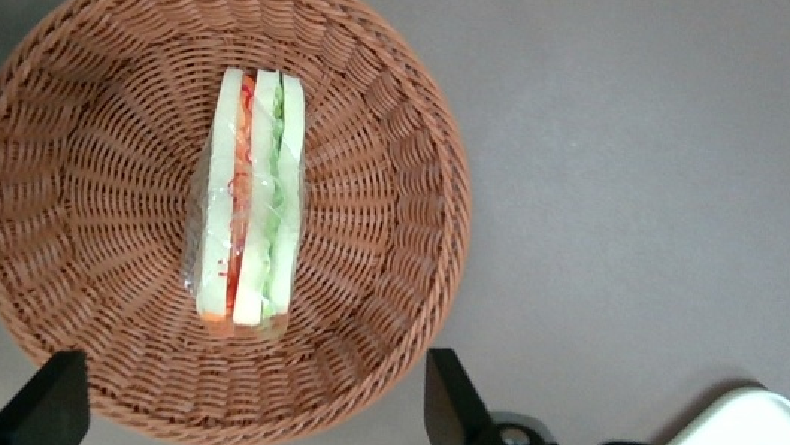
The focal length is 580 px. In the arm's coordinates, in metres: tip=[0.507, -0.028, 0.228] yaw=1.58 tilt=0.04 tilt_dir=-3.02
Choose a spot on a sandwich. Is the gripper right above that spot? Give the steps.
Sandwich: at (247, 251)
Where the gripper would land: (313, 209)
Gap right in the picture ≈ -0.029 m
Gap up in the picture ≈ -0.003 m
Picture right, in the arm's axes = (cos(yaw), sin(yaw)) = (cos(1.58), sin(1.58)) = (-0.009, 1.000)
Picture up, in the arm's axes = (-sin(yaw), cos(yaw)) = (-1.000, -0.009)
Move = gap right × picture right + gap up × picture up = -0.029 × (-0.009, 1.000) + (-0.003) × (-1.000, -0.009) = (0.003, -0.029) m
Target = tip + move = (0.507, -0.028) + (0.003, -0.029) = (0.510, -0.057) m
Distance to move = √(0.003² + (-0.029)²) = 0.029 m
Lined up (within 0.02 m)? 0.029 ≥ 0.02, so no
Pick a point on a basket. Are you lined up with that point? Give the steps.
Basket: at (91, 132)
Where the gripper would land: (313, 209)
Gap right in the picture ≈ -0.140 m
Gap up in the picture ≈ 0.051 m
Picture right, in the arm's axes = (cos(yaw), sin(yaw)) = (cos(1.58), sin(1.58)) = (-0.009, 1.000)
Picture up, in the arm's axes = (-sin(yaw), cos(yaw)) = (-1.000, -0.009)
Move = gap right × picture right + gap up × picture up = -0.140 × (-0.009, 1.000) + 0.051 × (-1.000, -0.009) = (-0.050, -0.140) m
Target = tip + move = (0.507, -0.028) + (-0.050, -0.140) = (0.457, -0.168) m
Distance to move = √((-0.050)² + (-0.140)²) = 0.149 m
Lined up (within 0.02 m)? 0.149 ≥ 0.02, so no
